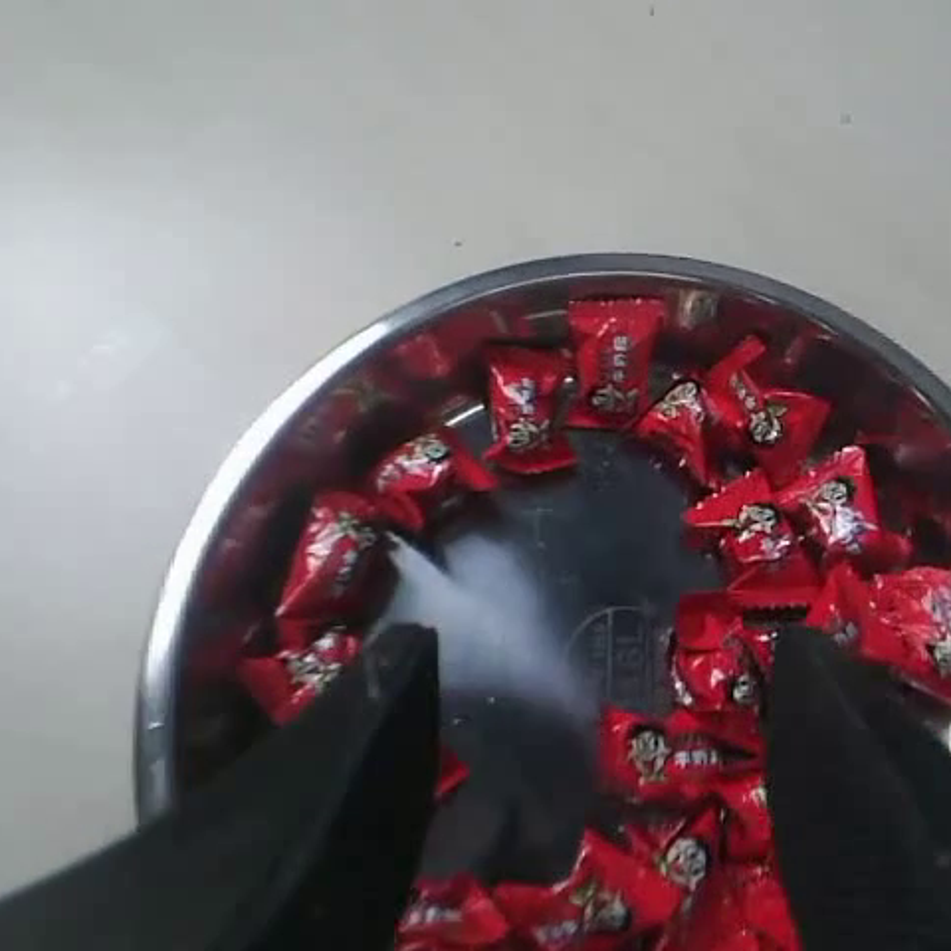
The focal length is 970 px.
Q1. The steel bowl located at [216, 537] — how far ahead of the fingertips along the approach axis?
A1. approximately 12.1 cm

Q2. pointing line of jaws within 5 cm of the steel bowl located at [216, 537]
A2. no

